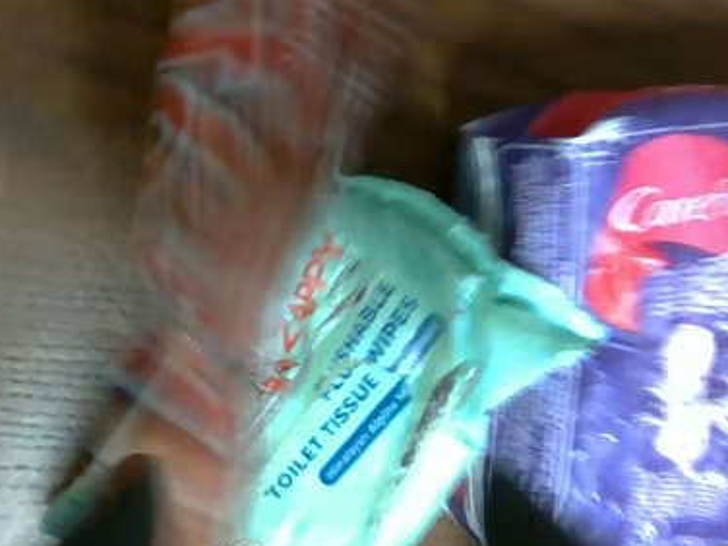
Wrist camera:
A point further along the ray from the teal packet at pixel <421, 328> past the purple pack lies on which side of the purple pack, left or right? Format: JSON

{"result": "right"}

Fill the blank with left or right so the sentence is incorrect for the camera view: 'The gripper is not to the ___ of the purple pack.'
Format: JSON

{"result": "left"}

